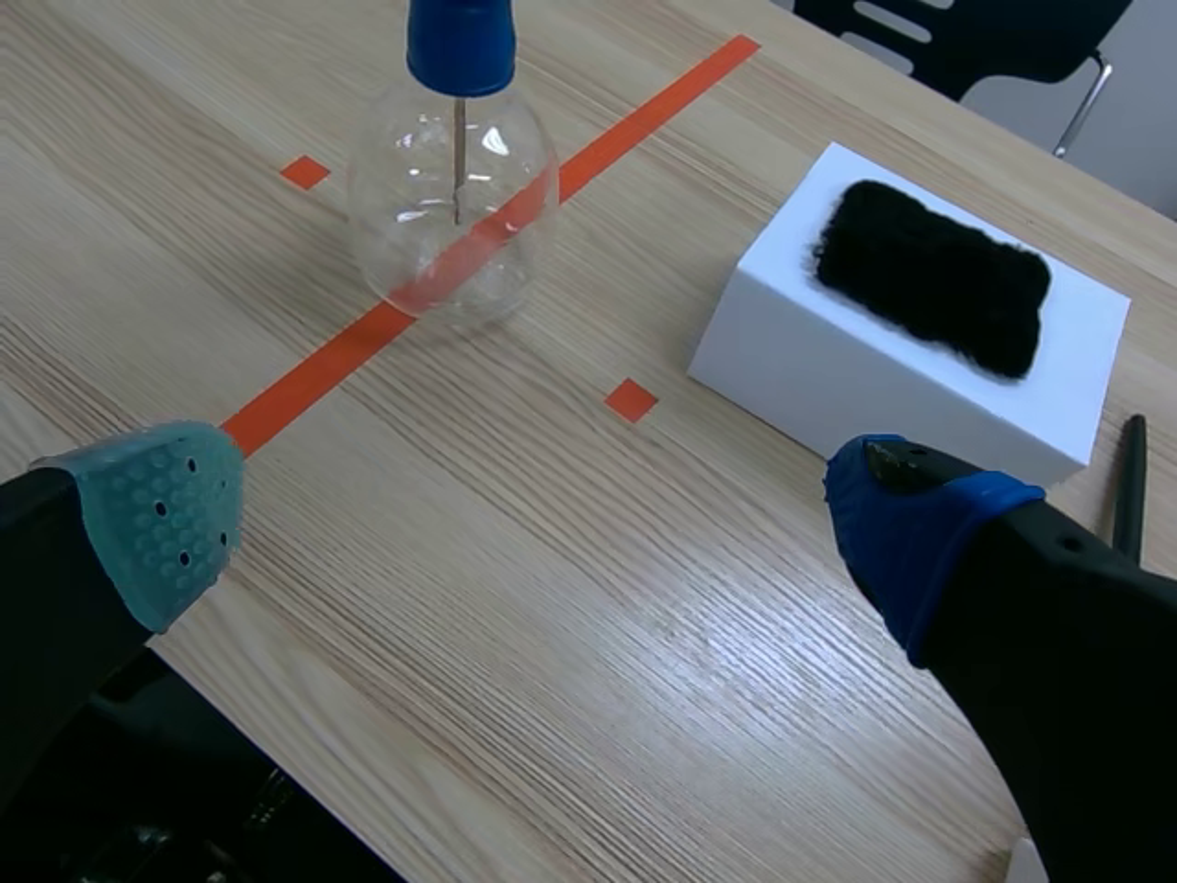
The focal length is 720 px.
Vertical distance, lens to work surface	11.0 in
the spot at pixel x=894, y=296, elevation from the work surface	3.3 in
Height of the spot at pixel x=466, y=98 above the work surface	4.3 in
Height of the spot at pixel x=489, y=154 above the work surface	3.5 in
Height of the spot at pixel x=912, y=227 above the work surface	3.4 in
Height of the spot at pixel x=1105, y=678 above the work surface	8.7 in
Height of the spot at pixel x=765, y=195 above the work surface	0.0 in
